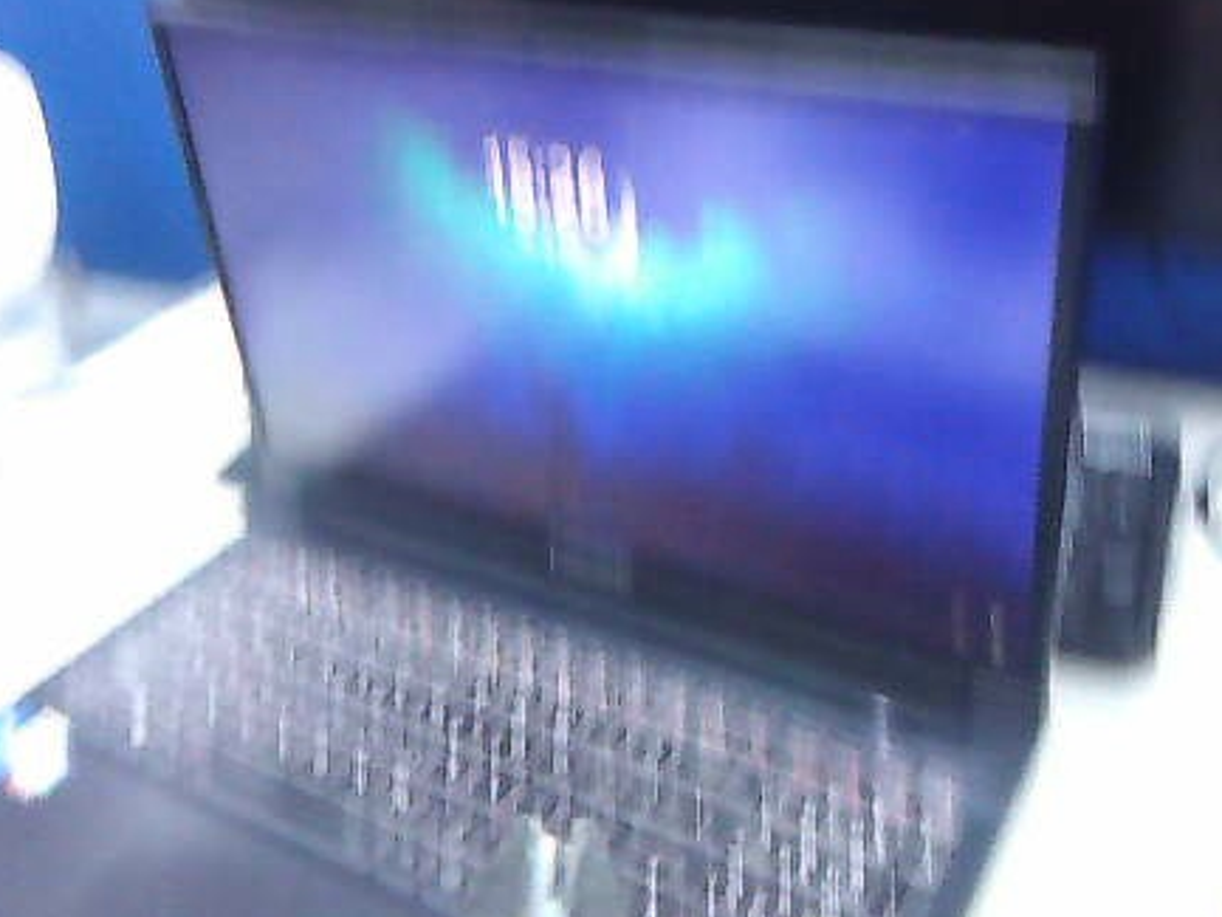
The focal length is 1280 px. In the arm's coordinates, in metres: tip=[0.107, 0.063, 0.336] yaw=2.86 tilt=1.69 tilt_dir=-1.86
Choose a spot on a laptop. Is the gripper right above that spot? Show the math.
Laptop: at (464, 771)
Going straight down, the gripper lands: below the picture
Gap right in the picture ≈ -0.079 m
Gap up in the picture ≈ 0.267 m
Picture right, in the arm's axes = (cos(yaw), sin(yaw)) = (cos(2.86), sin(2.86)) = (-0.961, 0.278)
Picture up, in the arm's axes = (-sin(yaw), cos(yaw)) = (-0.278, -0.961)
Move = gap right · picture right + gap up · picture up = -0.079 · (-0.961, 0.278) + 0.267 · (-0.278, -0.961) = (0.002, -0.279) m
Target = tip + move = (0.107, 0.063) + (0.002, -0.279) = (0.109, -0.216) m
Length of the move = √(0.002² + (-0.279)²) = 0.279 m
Lined up (within 0.02 m)? 0.279 ≥ 0.02, so no
